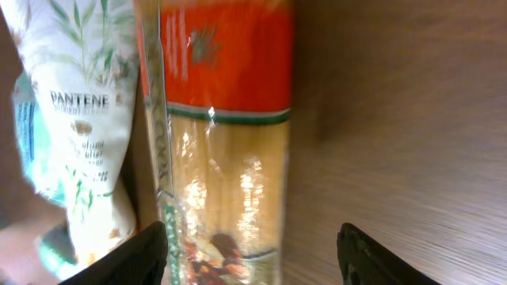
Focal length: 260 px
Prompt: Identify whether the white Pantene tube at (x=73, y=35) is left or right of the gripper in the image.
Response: Should be left.

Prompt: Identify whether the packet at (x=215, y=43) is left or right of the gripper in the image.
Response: Should be left.

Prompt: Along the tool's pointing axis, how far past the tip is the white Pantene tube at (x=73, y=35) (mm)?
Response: Roughly 84 mm.

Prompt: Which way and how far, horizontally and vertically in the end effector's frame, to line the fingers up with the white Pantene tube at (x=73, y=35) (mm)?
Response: Go 102 mm left and 66 mm up.

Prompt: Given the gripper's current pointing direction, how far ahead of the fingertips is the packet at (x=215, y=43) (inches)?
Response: Around 1.5 in forward.

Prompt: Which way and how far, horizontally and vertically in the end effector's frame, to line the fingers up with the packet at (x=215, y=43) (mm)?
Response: It's 14 mm left and 64 mm up.

